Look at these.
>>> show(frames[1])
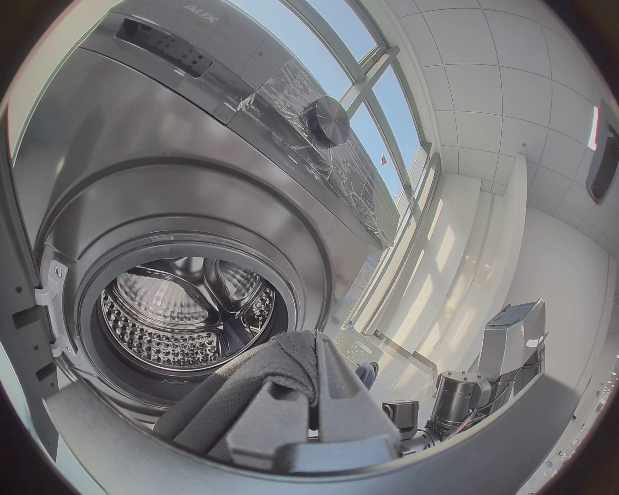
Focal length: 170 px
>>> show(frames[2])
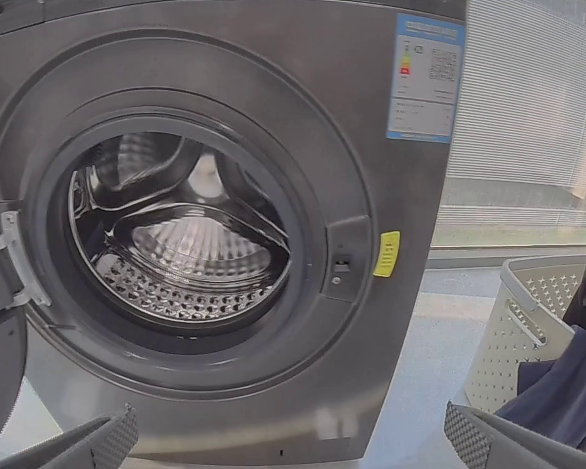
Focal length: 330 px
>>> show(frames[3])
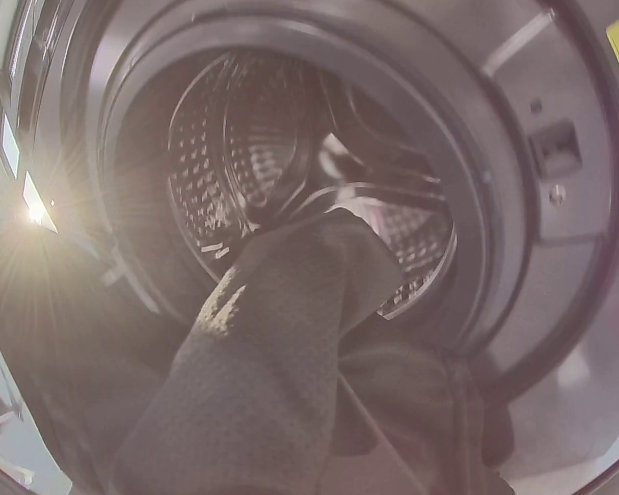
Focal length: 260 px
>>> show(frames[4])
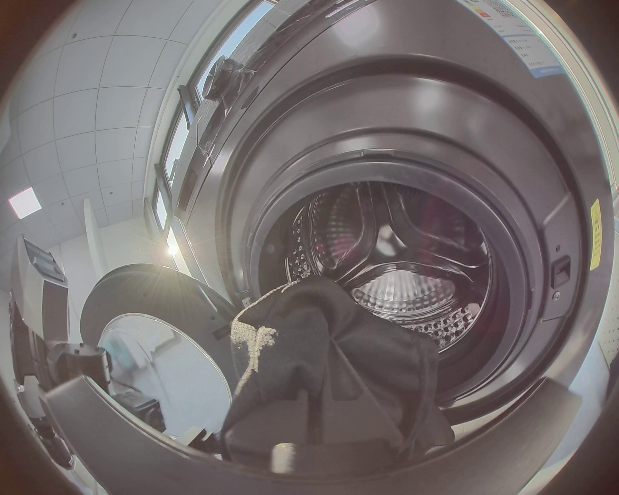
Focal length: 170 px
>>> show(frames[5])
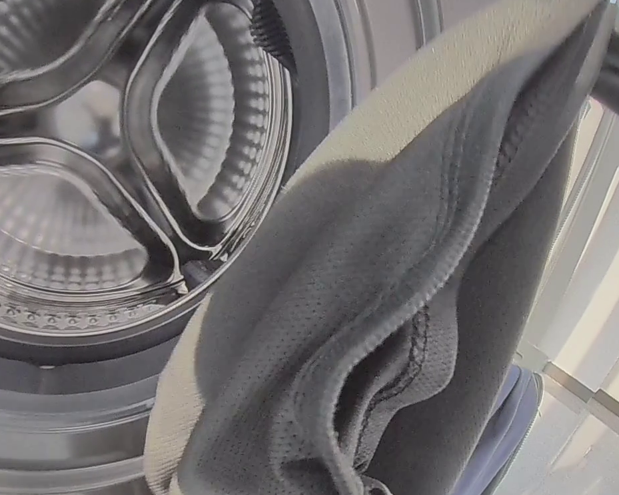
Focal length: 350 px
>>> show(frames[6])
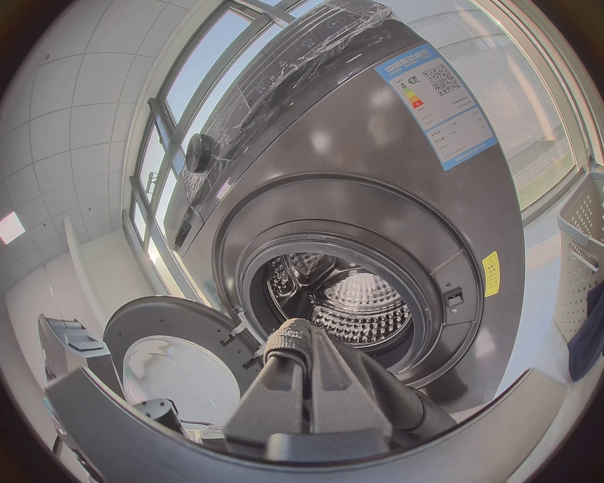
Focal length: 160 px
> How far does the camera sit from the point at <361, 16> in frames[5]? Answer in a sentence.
The z-distance from the camera to the point at <361, 16> in frames[5] is 18.9 cm.
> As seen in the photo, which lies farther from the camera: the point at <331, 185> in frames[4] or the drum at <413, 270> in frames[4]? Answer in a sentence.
Of the two, the point at <331, 185> in frames[4] and the drum at <413, 270> in frames[4], the farther is the drum at <413, 270> in frames[4].
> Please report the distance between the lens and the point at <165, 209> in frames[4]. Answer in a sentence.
Along the camera's viewing axis, the point at <165, 209> in frames[4] is 234.9 cm out.
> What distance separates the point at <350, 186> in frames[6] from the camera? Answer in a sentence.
The distance between the camera and the point at <350, 186> in frames[6] comes out to 15.0 cm.
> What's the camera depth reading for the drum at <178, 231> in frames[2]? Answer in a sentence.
The z-distance from the camera to the drum at <178, 231> in frames[2] is 63.7 cm.
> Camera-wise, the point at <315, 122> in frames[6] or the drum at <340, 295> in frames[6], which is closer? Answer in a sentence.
The point at <315, 122> in frames[6] and the drum at <340, 295> in frames[6] differ in depth, and the closer of them is the point at <315, 122> in frames[6].
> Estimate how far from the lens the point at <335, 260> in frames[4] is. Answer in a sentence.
The point at <335, 260> in frames[4] is at a depth of 50.2 cm.
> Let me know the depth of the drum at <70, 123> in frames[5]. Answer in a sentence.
The camera is separated from the drum at <70, 123> in frames[5] by 35.3 cm.
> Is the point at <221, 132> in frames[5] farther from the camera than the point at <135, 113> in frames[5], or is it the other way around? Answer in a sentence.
Depth comparison of the point at <221, 132> in frames[5] and the point at <135, 113> in frames[5]: the farther is the point at <221, 132> in frames[5].
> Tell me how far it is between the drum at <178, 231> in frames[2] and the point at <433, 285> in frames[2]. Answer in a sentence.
The drum at <178, 231> in frames[2] and the point at <433, 285> in frames[2] are 91.8 cm apart.
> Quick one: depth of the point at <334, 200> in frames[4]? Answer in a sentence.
Measured from the camera, the point at <334, 200> in frames[4] is 45.5 cm away.
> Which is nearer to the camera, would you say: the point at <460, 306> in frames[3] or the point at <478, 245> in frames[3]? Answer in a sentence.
Between the point at <460, 306> in frames[3] and the point at <478, 245> in frames[3], the one closer to the camera is the point at <478, 245> in frames[3].
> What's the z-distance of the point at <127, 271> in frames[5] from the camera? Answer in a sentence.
Seen from the camera, the point at <127, 271> in frames[5] lies at a depth of 45.6 cm.
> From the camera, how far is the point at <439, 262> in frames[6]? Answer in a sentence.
The point at <439, 262> in frames[6] is at a depth of 13.9 cm.
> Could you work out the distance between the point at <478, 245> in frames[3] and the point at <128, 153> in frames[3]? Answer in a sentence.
The distance separating the point at <478, 245> in frames[3] and the point at <128, 153> in frames[3] is roughly 26.8 cm.
